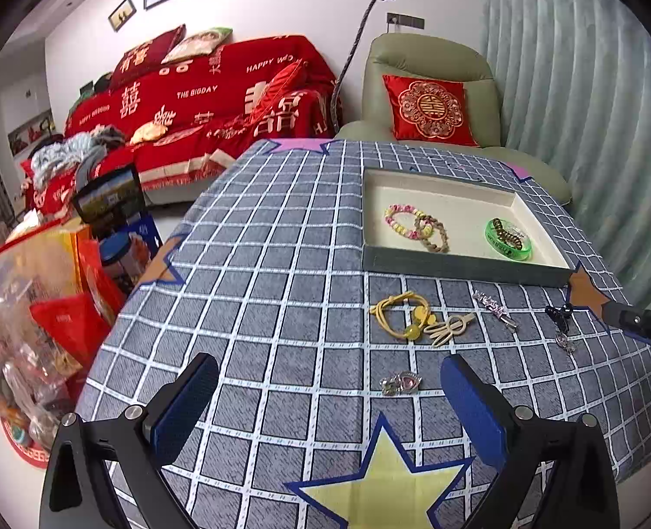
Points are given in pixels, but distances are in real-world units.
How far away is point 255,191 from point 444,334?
1.178 feet

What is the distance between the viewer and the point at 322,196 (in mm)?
407

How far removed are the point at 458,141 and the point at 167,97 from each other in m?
1.816

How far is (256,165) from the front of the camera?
517mm

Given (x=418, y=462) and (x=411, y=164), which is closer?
(x=418, y=462)

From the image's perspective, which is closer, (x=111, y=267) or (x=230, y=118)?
(x=111, y=267)

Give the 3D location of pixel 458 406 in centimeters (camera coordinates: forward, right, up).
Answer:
(8.2, 5.0, -5.3)

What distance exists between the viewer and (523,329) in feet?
0.726

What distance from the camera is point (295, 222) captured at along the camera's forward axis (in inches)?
14.07

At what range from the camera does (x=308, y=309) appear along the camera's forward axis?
0.251 metres

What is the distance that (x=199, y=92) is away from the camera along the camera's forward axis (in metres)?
1.348

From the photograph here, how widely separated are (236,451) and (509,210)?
0.531m

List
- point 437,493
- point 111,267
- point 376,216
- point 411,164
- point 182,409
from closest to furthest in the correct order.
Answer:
point 182,409 → point 437,493 → point 376,216 → point 111,267 → point 411,164

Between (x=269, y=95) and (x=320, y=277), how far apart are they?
1134 millimetres

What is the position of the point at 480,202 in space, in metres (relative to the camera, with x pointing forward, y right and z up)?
(0.413, 0.274, 0.114)

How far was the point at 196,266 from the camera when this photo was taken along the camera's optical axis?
29.4cm

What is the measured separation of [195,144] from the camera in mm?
1043

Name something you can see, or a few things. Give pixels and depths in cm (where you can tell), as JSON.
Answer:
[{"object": "checked tablecloth", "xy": [282, 286], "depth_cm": 27.2}, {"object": "tray", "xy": [464, 265], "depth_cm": 26.0}, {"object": "yellow star", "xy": [383, 488], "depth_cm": 13.1}, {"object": "brown braided bracelet", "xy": [431, 235]}, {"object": "beige hair clip", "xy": [450, 328], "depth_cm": 22.4}]
